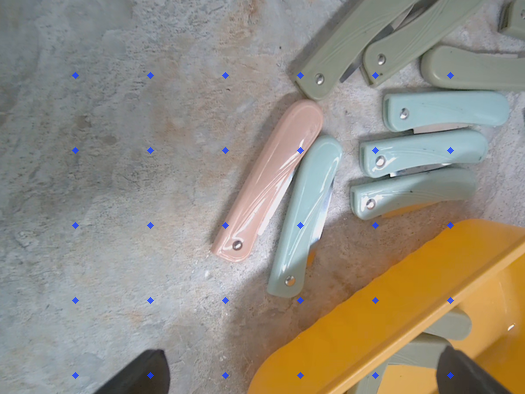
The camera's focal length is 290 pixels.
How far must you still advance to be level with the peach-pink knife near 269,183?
about 84 mm
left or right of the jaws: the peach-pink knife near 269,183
left
